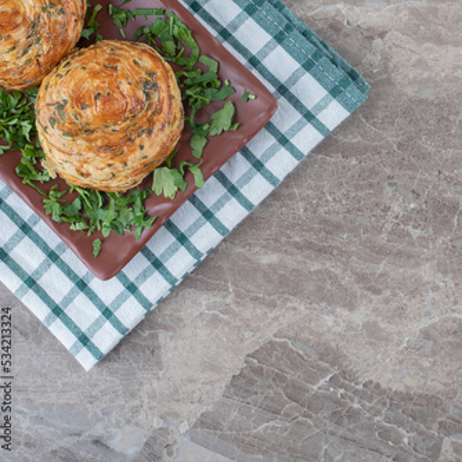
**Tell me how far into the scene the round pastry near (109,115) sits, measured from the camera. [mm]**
roughly 446 mm

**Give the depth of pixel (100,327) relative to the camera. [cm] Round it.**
roughly 56 cm

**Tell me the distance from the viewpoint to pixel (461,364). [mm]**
roughly 579 mm

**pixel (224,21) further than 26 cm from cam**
yes

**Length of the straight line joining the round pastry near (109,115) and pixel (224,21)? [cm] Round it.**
roughly 14 cm

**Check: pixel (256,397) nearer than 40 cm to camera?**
no

